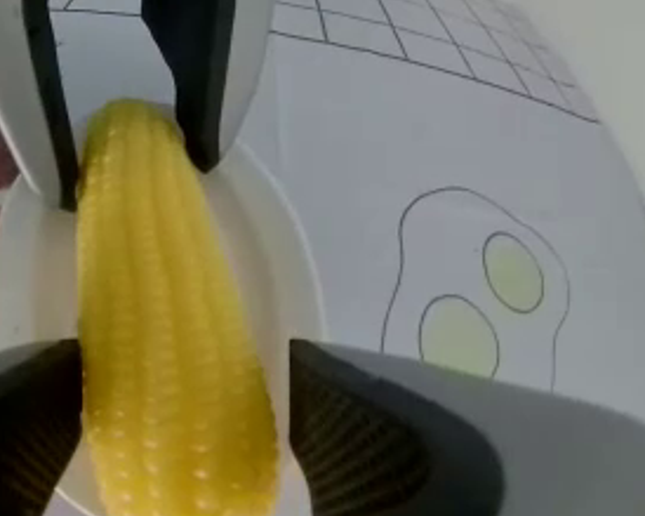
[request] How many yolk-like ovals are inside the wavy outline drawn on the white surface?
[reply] Two
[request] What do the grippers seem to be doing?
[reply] Handling food over a white dish
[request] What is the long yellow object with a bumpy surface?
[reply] An ear of corn
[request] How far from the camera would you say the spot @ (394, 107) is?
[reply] Approx. 22.5 cm
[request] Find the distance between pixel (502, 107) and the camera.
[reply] Approx. 27.3 cm
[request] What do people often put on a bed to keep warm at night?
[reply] A blanket
